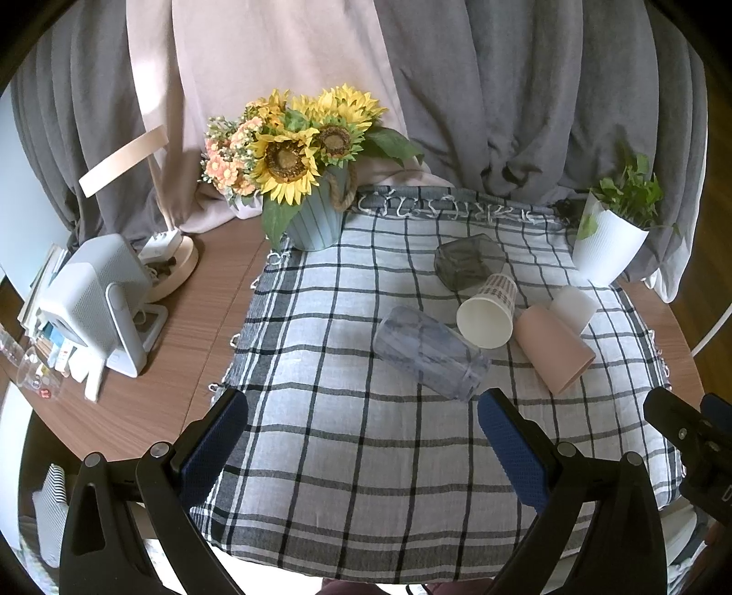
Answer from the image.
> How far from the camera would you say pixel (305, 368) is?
33.8 cm
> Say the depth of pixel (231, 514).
21.9 cm
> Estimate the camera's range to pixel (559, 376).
25.8 cm
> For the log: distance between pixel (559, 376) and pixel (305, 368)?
30.5 cm
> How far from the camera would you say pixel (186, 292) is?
45.0 cm
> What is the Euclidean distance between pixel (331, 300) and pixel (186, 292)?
28.8 cm
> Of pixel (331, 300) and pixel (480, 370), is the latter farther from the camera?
no
